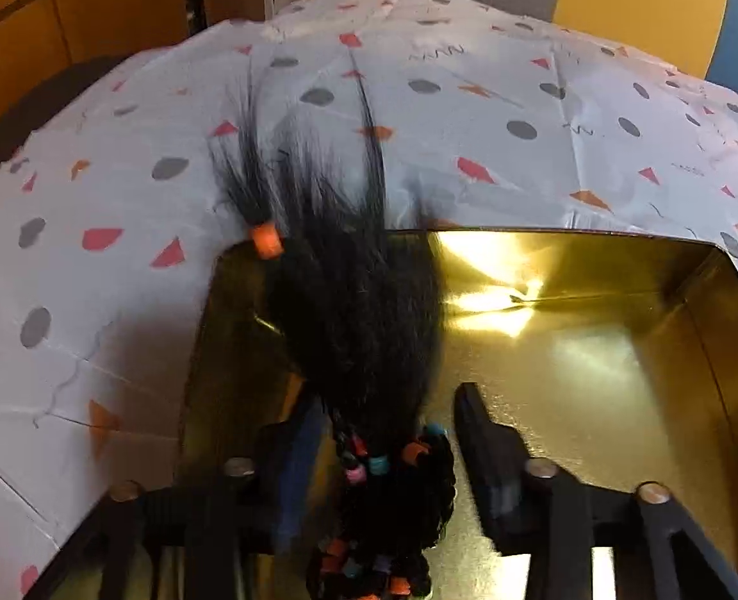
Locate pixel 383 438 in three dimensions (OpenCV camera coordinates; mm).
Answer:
(4, 44, 119)

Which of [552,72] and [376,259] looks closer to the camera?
[376,259]

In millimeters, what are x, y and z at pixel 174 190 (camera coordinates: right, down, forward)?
(-137, -75, 244)

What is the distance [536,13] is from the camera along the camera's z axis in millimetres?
610

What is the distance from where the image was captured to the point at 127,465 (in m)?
0.148

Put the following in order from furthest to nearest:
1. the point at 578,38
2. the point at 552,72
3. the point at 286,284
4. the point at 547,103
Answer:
1. the point at 578,38
2. the point at 552,72
3. the point at 547,103
4. the point at 286,284

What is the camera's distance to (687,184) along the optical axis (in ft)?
0.956

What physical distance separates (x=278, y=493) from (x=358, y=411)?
5.2 cm

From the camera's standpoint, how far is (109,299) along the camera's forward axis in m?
0.196

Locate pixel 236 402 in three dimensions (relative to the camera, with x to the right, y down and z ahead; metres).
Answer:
(-0.054, 0.042, 0.152)

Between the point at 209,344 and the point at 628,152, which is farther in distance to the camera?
the point at 628,152

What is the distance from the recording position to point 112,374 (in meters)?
0.172

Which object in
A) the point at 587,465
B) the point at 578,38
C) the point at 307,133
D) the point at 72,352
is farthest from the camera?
the point at 578,38

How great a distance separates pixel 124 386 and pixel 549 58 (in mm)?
538

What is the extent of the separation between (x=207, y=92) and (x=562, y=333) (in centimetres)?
36.3

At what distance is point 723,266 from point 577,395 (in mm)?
125

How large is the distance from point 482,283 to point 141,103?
369mm

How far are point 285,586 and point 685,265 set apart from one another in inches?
10.47

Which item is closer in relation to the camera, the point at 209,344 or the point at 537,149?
the point at 209,344

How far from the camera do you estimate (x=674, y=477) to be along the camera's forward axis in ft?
0.475

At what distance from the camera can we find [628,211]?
0.248 meters

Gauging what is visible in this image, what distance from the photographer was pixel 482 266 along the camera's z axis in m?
0.178

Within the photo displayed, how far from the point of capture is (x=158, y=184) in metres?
0.248
